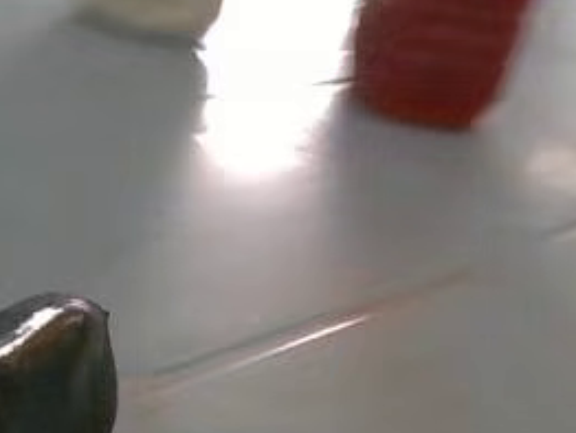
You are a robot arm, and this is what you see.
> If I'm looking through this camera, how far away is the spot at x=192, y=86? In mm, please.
The spot at x=192, y=86 sits about 312 mm away.
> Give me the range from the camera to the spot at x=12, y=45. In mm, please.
Depth: 310 mm.
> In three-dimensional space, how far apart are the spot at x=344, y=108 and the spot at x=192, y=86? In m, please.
Somewhere around 0.055 m.
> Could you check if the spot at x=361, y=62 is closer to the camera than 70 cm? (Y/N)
Y.
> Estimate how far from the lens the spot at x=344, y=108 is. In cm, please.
32.8 cm or so.
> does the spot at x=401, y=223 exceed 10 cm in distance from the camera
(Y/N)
Y.
